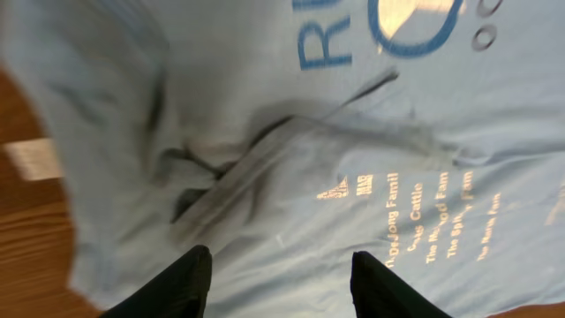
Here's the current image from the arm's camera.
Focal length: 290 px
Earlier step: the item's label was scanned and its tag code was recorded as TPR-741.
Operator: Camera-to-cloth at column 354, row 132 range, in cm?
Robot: 19.5
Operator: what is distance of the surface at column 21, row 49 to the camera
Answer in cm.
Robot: 15.2
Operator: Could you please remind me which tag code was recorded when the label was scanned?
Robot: TPR-741
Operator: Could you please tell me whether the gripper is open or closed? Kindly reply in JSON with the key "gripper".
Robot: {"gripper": "open"}
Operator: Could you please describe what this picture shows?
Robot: A crumpled greyish-blue piece of fabric with printed lettering lies on a brown wooden surface, with two dark gripper fingers at the bottom edge.
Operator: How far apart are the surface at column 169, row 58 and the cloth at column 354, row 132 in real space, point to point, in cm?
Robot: 12.4
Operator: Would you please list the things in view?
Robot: Printed fabric, wooden surface, two dark gripper fingers
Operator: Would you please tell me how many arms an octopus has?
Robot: An octopus has eight arms.
